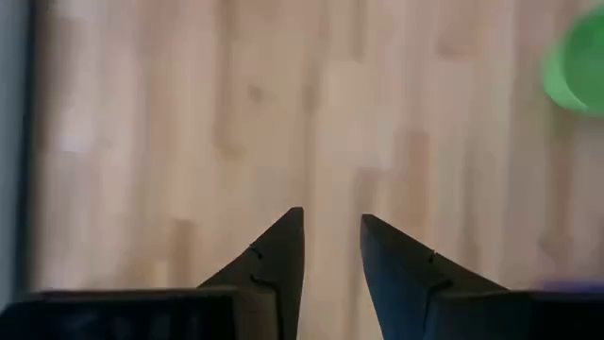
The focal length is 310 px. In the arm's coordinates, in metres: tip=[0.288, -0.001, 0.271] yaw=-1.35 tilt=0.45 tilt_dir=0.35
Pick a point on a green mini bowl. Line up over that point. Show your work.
Green mini bowl: at (573, 62)
Going straight down, the gripper lands at: (327, 209)
Offset right in the picture ≈ 0.257 m
Offset up in the picture ≈ 0.154 m
Picture right, in the arm's axes = (cos(yaw), sin(yaw)) = (cos(-1.35), sin(-1.35)) = (0.219, -0.976)
Picture up, in the arm's axes = (-sin(yaw), cos(yaw)) = (0.976, 0.219)
Move = offset right × picture right + offset up × picture up = 0.257 × (0.219, -0.976) + 0.154 × (0.976, 0.219) = (0.207, -0.217) m
Goal = tip + move = (0.288, -0.001) + (0.207, -0.217) = (0.495, -0.218) m
Distance to move = √(0.207² + (-0.217)²) = 0.300 m
Lined up to begin with (within 0.02 m)? 0.300 ≥ 0.02, so no
